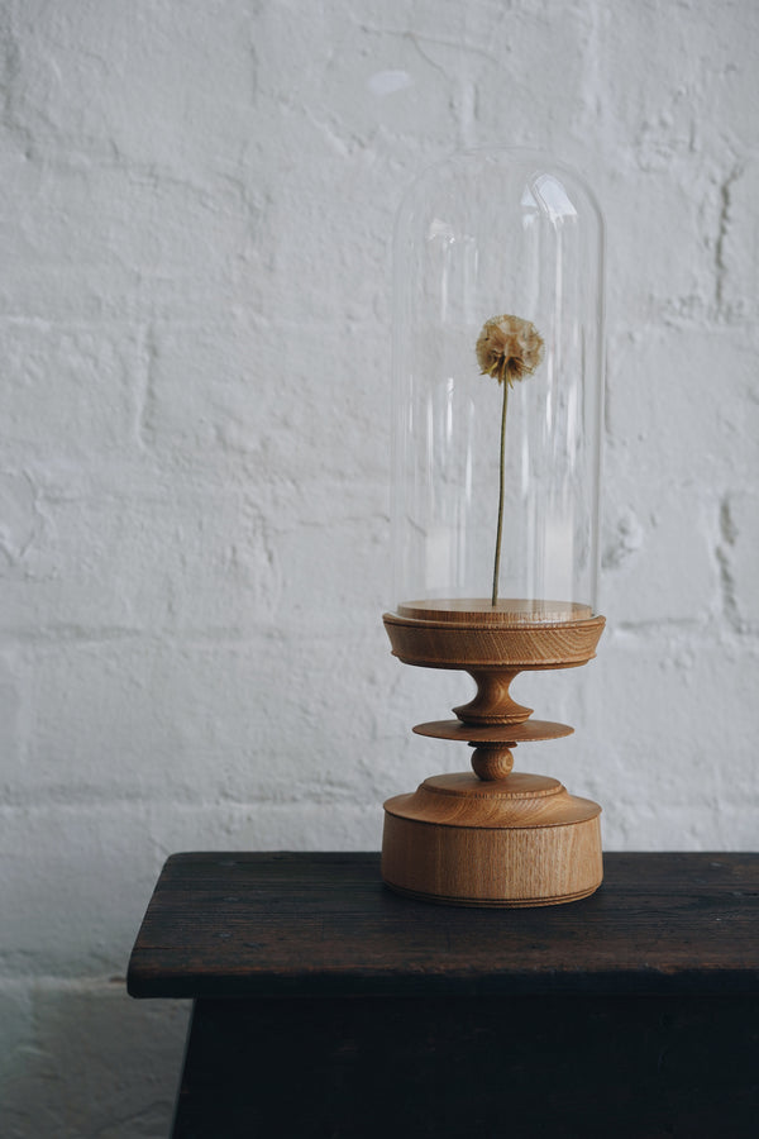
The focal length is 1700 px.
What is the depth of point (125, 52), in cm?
104.2
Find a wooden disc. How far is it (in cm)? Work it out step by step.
Position in the image: (493, 732)
Endpoints: (414, 730), (573, 730)
Size in the image = 573 - 414 = 159 px
True size ≈ 8.6 cm
Distance = focal length × true size / size in the image = 1700 × 8.6 / 159 = 91.9 cm
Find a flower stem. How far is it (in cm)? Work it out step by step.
Position in the image: (501, 492)
Endpoints: (493, 606), (506, 376)
Size in the image = √((506 - 493)² + (606 - 376)²) = 230 px
True size ≈ 12.4 cm
Distance = focal length × true size / size in the image = 1700 × 12.4 / 230 = 91.7 cm
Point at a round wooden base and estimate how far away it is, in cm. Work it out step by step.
Position in the image: (491, 840)
Endpoints: (382, 840), (600, 846)
Size in the image = √((600 - 382)² + (846 - 840)²) = 218 px
True size ≈ 11.3 cm
Distance = focal length × true size / size in the image = 1700 × 11.3 / 218 = 88.1 cm
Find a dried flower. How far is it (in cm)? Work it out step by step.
Position in the image: (507, 363)
Endpoints: (495, 606), (510, 318)
Size in the image = √((510 - 495)² + (606 - 318)²) = 288 px
True size ≈ 15.6 cm
Distance = focal length × true size / size in the image = 1700 × 15.6 / 288 = 92.1 cm
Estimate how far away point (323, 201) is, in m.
1.056
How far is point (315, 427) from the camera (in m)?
1.058
